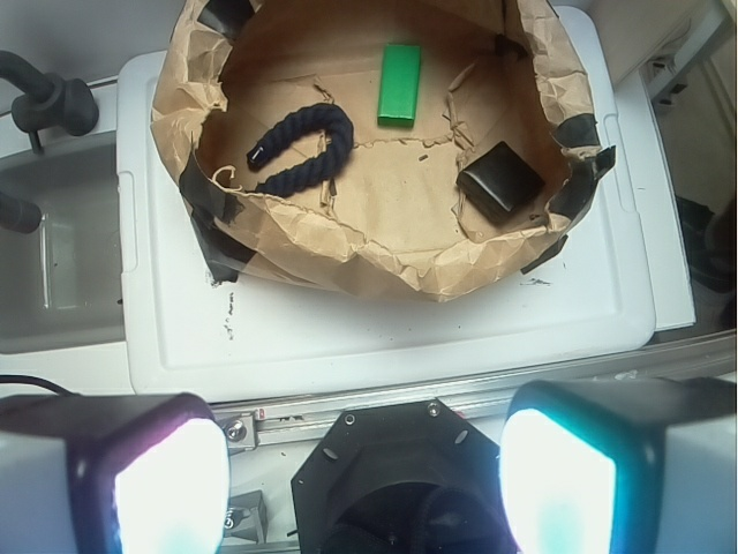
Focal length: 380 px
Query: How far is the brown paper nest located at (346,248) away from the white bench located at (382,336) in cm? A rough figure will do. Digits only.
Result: 12
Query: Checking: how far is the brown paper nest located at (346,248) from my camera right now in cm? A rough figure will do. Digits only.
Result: 20
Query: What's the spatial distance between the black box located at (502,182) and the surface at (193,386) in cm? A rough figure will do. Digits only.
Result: 28
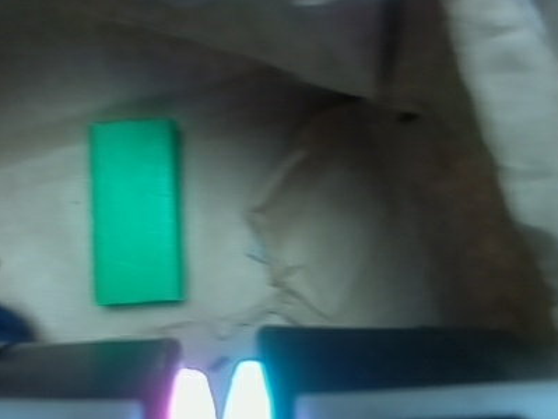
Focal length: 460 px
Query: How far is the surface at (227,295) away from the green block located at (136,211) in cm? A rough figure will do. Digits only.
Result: 5
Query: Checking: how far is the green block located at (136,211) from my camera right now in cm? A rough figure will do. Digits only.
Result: 16
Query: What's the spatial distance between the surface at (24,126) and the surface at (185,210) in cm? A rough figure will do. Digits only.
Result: 7
